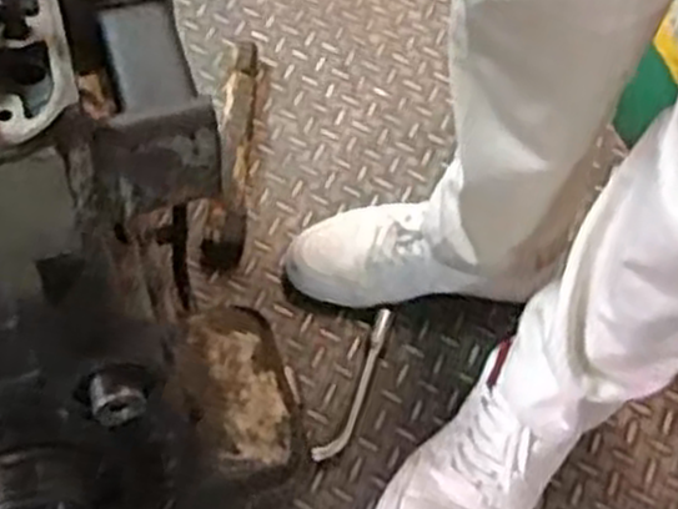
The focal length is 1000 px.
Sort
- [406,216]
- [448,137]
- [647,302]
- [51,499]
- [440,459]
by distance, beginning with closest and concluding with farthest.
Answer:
[51,499], [647,302], [440,459], [406,216], [448,137]

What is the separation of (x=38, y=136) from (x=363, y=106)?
30.28 inches

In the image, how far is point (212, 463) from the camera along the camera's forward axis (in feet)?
2.805

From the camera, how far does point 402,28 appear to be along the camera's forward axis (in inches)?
49.08

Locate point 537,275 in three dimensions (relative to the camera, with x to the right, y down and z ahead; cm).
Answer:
(19.7, 2.0, 101.1)

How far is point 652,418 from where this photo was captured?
3.334 feet

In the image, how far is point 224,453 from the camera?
0.860 meters

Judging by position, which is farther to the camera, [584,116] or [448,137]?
[448,137]

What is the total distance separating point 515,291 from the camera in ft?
3.356

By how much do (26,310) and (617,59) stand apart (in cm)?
47.3

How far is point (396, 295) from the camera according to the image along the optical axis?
1.027m

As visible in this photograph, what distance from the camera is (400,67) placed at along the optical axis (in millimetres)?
1216

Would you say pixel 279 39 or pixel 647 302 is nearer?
pixel 647 302

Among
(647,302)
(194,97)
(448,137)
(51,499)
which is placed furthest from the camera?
(448,137)

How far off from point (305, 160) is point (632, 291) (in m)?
0.473

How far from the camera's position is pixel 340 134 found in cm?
116.5

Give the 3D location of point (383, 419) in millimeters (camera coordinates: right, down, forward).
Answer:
(44, 164, 1000)

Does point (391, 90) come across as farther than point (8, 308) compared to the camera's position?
Yes

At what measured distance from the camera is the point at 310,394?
1009mm

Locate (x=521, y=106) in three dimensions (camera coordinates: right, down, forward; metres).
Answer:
(0.146, -0.119, 0.809)

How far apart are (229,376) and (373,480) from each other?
0.586 ft

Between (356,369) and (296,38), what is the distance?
0.442m

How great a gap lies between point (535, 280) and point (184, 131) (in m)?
0.589
